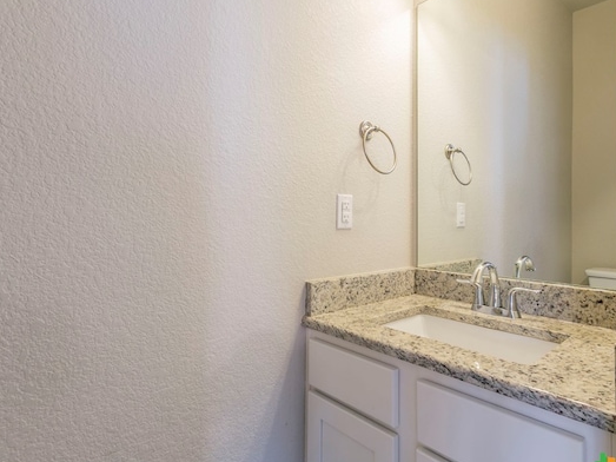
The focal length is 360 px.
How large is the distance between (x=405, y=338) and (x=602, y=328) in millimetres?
569

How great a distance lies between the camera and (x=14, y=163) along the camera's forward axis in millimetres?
700

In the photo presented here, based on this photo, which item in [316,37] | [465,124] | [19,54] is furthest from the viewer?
[465,124]

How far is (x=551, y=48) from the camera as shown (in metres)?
1.18

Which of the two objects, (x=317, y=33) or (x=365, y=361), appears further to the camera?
(x=317, y=33)

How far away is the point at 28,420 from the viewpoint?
715 millimetres

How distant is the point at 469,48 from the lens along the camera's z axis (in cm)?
136

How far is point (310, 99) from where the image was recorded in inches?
43.3

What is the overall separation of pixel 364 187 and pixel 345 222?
0.50 feet

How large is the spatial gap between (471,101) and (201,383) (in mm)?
1330

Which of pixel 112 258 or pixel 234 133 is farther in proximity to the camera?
pixel 234 133

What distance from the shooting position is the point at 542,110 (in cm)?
119

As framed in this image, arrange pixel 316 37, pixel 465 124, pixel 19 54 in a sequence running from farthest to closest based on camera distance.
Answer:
pixel 465 124
pixel 316 37
pixel 19 54

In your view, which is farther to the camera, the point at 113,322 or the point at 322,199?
the point at 322,199

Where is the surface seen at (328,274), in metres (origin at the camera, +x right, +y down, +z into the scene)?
(0.07, 0.14, 1.14)

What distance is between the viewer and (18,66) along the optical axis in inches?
27.7

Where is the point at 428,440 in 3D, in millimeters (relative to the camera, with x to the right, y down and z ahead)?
(260, 451, 753)

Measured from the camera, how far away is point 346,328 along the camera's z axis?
3.13 ft

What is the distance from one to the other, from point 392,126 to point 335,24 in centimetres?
40

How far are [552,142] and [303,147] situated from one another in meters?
0.83

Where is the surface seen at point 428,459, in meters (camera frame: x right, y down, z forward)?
(0.26, 0.49, 0.75)

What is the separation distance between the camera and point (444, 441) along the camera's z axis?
0.72 metres

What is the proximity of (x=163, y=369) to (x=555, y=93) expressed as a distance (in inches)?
56.3
